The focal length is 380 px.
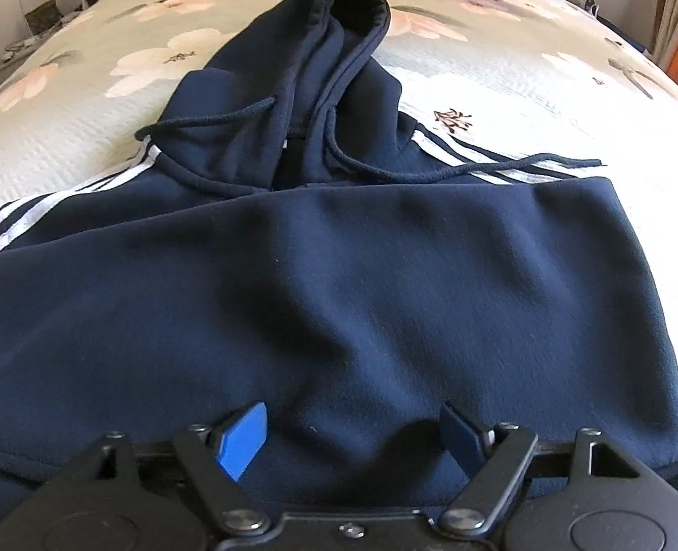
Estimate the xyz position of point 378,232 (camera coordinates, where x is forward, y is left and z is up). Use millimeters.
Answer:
(190, -20, 22)

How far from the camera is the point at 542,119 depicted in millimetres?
308

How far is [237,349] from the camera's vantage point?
155 mm

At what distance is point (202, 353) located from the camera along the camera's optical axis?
0.502 feet

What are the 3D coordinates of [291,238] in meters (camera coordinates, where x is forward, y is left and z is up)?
(0.185, 0.024, 0.019)

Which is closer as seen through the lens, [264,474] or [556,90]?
[264,474]

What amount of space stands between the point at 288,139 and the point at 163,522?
213 millimetres

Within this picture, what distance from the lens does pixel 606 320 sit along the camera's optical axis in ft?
0.560

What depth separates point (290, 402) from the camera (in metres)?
0.143

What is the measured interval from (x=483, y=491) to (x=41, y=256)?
0.249m

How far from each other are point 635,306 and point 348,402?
7.16 inches

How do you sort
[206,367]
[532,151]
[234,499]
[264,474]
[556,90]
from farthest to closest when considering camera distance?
1. [556,90]
2. [532,151]
3. [206,367]
4. [264,474]
5. [234,499]

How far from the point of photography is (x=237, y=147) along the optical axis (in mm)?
214

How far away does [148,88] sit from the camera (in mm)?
312

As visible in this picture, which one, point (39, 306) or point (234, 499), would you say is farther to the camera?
point (39, 306)

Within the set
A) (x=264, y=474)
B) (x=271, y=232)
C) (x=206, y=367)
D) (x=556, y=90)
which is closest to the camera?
(x=264, y=474)

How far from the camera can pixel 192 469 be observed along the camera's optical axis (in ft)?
0.223

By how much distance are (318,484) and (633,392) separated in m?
0.167

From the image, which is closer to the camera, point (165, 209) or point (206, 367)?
point (206, 367)

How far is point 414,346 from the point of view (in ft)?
0.521

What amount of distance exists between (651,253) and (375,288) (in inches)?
9.09

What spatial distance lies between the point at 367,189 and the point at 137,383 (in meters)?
0.153

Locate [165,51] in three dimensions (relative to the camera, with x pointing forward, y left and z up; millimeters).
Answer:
(373, 219, 287)
